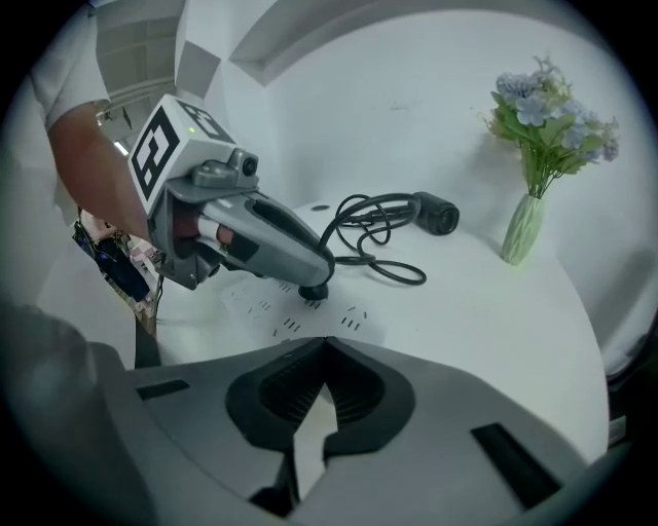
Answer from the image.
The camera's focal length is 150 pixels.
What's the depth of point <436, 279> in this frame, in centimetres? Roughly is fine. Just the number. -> 20
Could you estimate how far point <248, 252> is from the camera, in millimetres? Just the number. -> 97
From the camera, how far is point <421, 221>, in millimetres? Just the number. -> 326
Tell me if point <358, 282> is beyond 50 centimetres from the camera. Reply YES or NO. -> NO
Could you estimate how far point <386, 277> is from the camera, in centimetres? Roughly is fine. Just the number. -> 22
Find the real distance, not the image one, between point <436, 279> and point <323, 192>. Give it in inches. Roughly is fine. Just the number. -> 21
